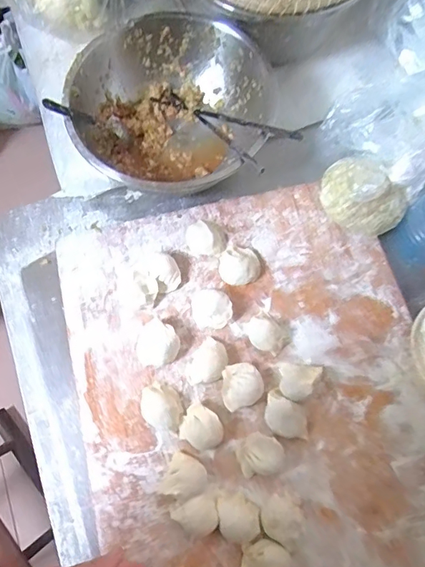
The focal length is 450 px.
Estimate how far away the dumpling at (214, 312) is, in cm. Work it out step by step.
Edges: (191, 310), (233, 310)
Actual span ≈ 4.8 cm
Span in the image = 233 - 191 = 42 px
Depth = focal length × actual span / span in the image = 450 × 4.8 / 42 = 51.4 cm
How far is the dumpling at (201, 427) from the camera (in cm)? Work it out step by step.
Edges: (184, 416), (222, 441)
Actual span ≈ 4.9 cm
Span in the image = √((222 - 184)² + (441 - 416)²) = 45 px
Depth = focal length × actual span / span in the image = 450 × 4.9 / 45 = 49.0 cm
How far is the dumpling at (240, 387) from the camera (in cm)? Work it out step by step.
Edges: (237, 363), (237, 410)
Actual span ≈ 5.1 cm
Span in the image = 410 - 363 = 47 px
Depth = focal length × actual span / span in the image = 450 × 5.1 / 47 = 48.8 cm
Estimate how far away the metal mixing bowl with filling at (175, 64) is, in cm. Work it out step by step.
Edges: (61, 102), (275, 102)
Actual span ≈ 27.4 cm
Span in the image = 275 - 61 = 214 px
Depth = focal length × actual span / span in the image = 450 × 27.4 / 214 = 57.6 cm
